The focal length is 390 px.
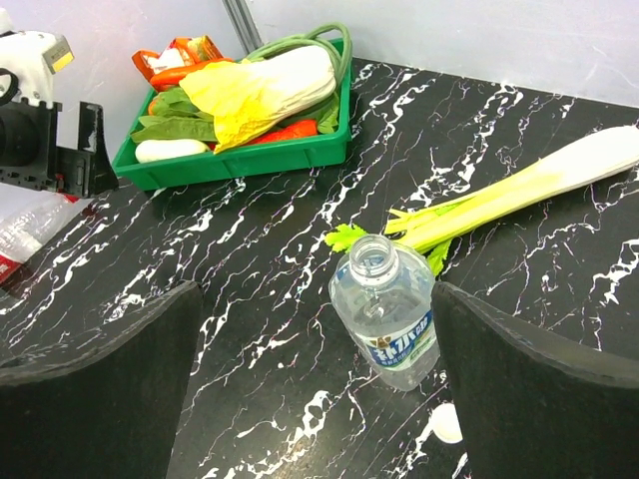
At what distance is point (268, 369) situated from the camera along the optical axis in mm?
417

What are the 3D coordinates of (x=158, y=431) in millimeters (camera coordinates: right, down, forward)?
(-46, 52, 108)

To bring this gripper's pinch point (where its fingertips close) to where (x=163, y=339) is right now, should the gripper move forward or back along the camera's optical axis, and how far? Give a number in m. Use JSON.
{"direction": "back", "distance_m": 0.038}

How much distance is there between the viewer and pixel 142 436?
0.323ft

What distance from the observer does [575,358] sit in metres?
0.076

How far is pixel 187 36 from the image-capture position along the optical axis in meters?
0.729

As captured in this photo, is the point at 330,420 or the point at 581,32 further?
the point at 581,32

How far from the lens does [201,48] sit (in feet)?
2.043

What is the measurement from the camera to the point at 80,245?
60.9 centimetres

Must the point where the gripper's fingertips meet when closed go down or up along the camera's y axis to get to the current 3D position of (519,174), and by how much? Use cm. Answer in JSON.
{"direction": "up", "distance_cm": 9.9}

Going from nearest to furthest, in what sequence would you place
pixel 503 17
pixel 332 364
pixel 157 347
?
pixel 157 347
pixel 332 364
pixel 503 17

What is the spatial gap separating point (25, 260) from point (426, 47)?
2.369 ft

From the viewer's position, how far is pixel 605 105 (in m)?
0.504

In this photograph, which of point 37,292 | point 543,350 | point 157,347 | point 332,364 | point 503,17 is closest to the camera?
point 543,350

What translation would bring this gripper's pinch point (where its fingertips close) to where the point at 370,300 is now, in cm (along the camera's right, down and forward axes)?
(3.2, 1.6, 9.7)

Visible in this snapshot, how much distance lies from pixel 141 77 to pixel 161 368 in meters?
0.727

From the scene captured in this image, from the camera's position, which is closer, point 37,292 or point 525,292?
point 525,292

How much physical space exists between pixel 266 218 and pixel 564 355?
483 mm

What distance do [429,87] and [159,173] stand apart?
1.443ft

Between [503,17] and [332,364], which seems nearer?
[332,364]

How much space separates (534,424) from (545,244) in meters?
0.394

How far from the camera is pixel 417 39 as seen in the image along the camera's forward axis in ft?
1.992

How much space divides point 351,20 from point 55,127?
0.490m

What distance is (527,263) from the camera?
41.0 centimetres

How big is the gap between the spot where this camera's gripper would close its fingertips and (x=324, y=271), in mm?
319

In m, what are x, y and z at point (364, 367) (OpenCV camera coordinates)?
(0.042, 0.125, 0.393)

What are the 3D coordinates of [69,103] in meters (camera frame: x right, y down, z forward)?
(-0.408, -0.226, 0.622)
